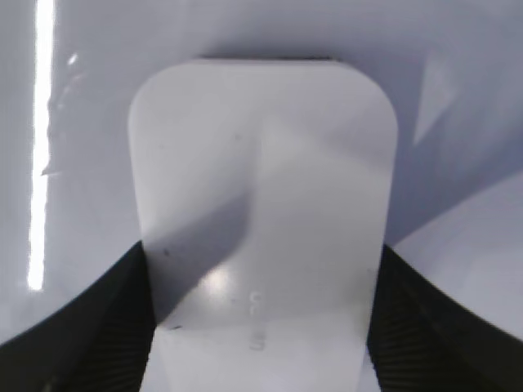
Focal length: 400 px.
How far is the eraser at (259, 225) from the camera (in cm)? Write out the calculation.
Physical span: about 6.5 cm
Opposite edges: (140, 225), (385, 225)
Span in the image = 385 - 140 = 245 px
Depth = focal length * physical span / span in the image = 400 * 6.5 / 245 = 10.6 cm
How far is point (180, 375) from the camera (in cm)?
12.4
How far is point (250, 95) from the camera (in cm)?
9.5
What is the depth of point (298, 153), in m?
0.099
